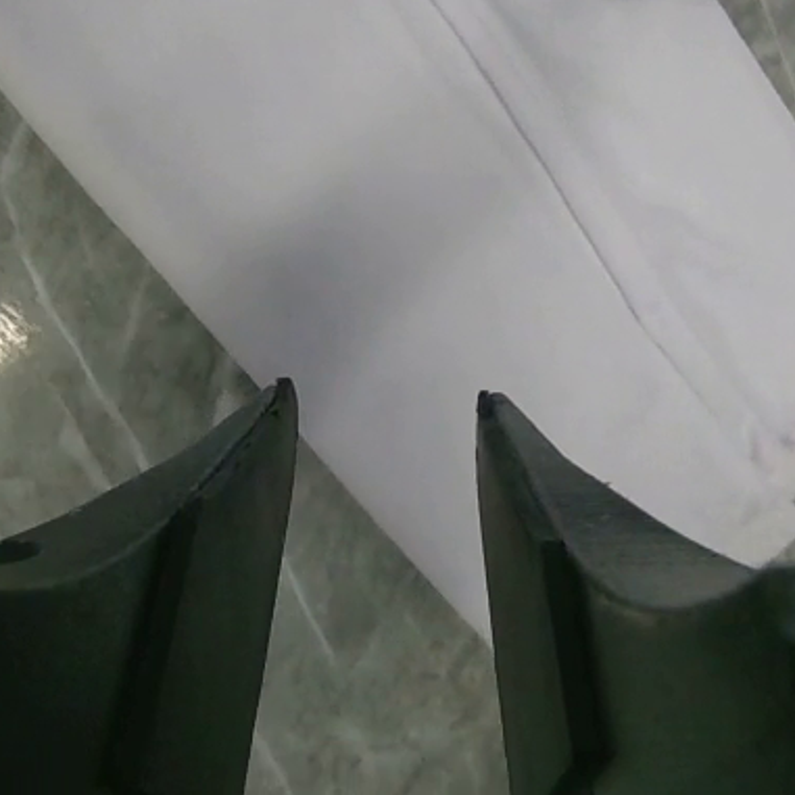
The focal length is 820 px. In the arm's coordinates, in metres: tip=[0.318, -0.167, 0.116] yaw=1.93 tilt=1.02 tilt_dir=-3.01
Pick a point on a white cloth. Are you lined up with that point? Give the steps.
White cloth: pixel (320, 40)
Going straight down, the gripper lands at: (278, 400)
Error right in the image ≈ 0.009 m
Error up in the image ≈ 0.114 m
Image right, in the arm's axes = (cos(yaw), sin(yaw)) = (cos(1.93), sin(1.93)) = (-0.352, 0.936)
Image up, in the arm's axes = (-sin(yaw), cos(yaw)) = (-0.936, -0.352)
Move = error right * image right + error up * image up = 0.009 * (-0.352, 0.936) + 0.114 * (-0.936, -0.352) = (-0.110, -0.032) m
New position = tip + move = (0.318, -0.167) + (-0.110, -0.032) = (0.208, -0.199) m
Distance to move = sqrt((-0.110)^2 + (-0.032)^2) = 0.115 m
Lined up (within 0.02 m)? 0.115 >= 0.02, so no
